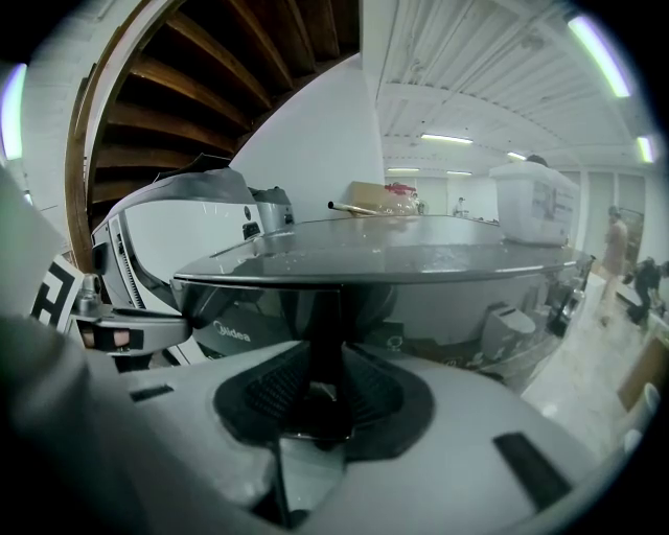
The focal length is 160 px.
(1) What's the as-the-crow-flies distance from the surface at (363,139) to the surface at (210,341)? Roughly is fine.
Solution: 173 cm
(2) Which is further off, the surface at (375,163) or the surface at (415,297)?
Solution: The surface at (375,163)
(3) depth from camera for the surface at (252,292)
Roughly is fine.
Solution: 11 cm
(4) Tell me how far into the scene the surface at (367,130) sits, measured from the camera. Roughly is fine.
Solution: 118 cm
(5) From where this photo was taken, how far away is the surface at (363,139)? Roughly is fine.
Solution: 122 cm
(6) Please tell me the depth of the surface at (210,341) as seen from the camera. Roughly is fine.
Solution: 14 cm
